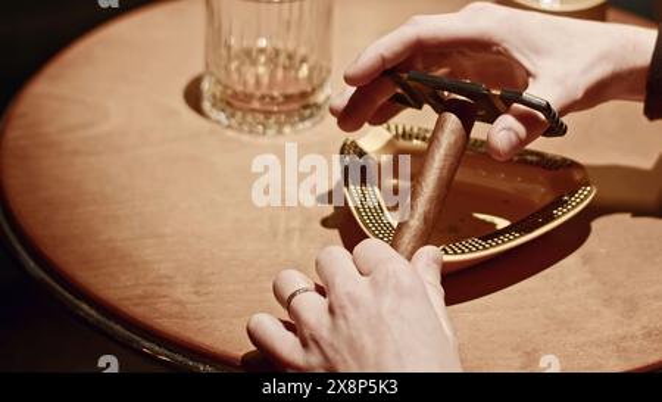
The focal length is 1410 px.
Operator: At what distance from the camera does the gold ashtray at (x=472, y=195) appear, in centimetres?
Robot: 111.8 cm
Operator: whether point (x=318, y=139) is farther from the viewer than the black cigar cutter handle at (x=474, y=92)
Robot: yes
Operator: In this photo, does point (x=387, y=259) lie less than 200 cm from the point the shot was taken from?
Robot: yes
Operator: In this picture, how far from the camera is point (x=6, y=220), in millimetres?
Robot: 1114 mm
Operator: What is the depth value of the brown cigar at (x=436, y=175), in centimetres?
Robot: 101.0 cm
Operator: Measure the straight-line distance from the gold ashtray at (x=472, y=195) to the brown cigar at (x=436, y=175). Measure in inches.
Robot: 4.5 in
